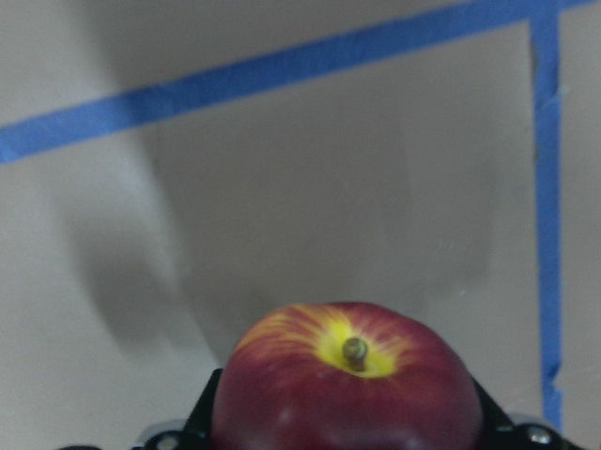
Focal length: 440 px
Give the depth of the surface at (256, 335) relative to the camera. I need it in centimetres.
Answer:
approximately 13.3 cm
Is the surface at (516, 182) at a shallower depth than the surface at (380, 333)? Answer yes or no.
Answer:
no
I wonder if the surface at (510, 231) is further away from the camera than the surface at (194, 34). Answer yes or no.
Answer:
yes
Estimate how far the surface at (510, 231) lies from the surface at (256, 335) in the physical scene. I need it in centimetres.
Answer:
approximately 10.4 cm
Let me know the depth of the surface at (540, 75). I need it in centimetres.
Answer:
approximately 14.8 cm
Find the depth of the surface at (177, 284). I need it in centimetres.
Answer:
approximately 15.1 cm
